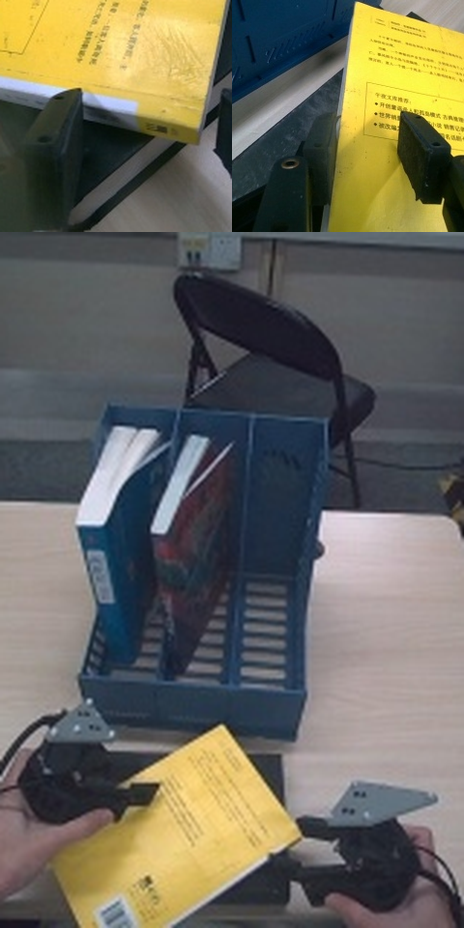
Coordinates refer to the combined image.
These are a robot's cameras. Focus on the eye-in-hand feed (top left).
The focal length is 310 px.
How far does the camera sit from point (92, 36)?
0.100m

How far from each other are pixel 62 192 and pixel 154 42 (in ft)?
0.170

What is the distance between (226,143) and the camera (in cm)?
9.2

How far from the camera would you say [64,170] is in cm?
7.0

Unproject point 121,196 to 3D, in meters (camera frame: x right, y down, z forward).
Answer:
(0.003, 0.035, 0.139)

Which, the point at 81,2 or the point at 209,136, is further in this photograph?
the point at 209,136

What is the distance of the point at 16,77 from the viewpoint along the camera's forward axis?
0.328ft

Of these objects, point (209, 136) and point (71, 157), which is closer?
point (71, 157)

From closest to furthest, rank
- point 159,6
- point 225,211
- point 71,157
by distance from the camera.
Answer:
point 71,157 < point 159,6 < point 225,211

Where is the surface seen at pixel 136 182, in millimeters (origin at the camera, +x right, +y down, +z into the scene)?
(9, 29, 140)

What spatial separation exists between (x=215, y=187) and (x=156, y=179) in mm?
25

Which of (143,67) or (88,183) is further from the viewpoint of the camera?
(88,183)

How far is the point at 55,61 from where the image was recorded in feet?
0.326

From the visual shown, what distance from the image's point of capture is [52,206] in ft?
0.235

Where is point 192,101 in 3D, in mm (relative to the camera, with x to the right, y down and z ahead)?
(21, -4, 86)

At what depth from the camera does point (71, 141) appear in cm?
7.8

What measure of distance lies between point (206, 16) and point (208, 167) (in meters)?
0.071

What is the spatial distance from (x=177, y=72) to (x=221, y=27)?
0.020m

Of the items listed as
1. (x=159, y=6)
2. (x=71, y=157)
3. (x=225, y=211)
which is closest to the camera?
(x=71, y=157)

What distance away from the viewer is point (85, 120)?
0.119 m

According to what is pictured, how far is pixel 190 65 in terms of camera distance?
90 mm

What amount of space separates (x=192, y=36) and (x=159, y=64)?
1.3 centimetres

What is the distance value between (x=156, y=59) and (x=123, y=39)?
13 mm
